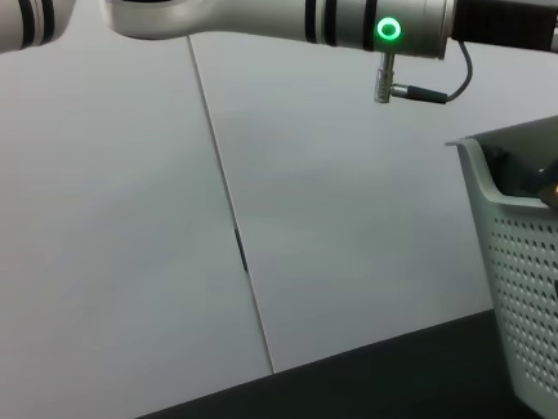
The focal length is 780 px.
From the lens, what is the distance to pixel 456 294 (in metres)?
0.78

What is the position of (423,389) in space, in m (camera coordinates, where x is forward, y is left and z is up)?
(0.620, -0.116, -0.146)

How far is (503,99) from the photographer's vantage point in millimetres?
789

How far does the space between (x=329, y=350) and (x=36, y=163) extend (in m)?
0.32

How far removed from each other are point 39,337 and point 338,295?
0.898 feet

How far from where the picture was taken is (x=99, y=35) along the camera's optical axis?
711mm

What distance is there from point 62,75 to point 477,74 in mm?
395

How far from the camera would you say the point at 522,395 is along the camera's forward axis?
519 millimetres

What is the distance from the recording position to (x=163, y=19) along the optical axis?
0.45 metres

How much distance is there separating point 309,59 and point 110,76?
183 mm

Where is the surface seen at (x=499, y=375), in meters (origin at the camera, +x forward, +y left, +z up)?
(0.611, -0.176, -0.133)

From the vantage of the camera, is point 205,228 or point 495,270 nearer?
point 495,270

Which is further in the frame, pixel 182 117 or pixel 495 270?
pixel 182 117

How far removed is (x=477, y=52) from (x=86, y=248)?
0.42 m

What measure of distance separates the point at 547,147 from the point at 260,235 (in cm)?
28.3

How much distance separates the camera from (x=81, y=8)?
2.314 ft

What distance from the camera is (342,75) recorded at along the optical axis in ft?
2.48

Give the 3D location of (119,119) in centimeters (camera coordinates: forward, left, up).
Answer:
(71.5, 14.2, 8.0)

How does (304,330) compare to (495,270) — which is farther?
(304,330)

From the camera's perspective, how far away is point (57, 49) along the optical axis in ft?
2.30

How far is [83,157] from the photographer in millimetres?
710
